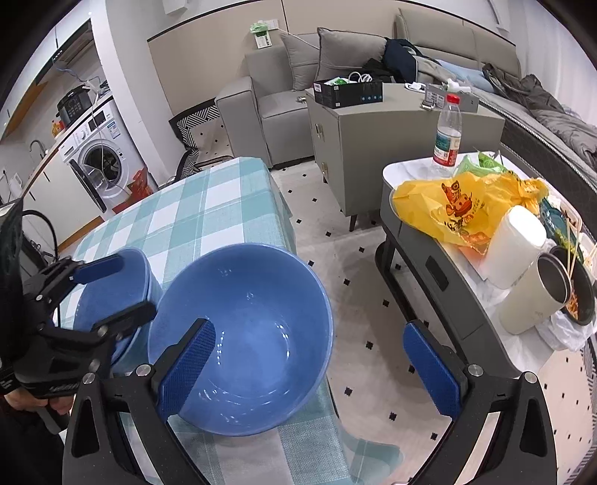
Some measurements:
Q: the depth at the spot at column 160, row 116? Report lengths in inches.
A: 45 in
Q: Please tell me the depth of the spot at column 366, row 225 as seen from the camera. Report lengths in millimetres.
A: 917 mm
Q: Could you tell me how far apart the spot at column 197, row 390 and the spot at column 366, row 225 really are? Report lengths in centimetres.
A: 86 cm
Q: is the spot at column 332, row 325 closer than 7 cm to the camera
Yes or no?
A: no
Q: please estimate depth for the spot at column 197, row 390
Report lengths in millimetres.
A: 165 mm
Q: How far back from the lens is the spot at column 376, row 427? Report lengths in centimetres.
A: 49 cm
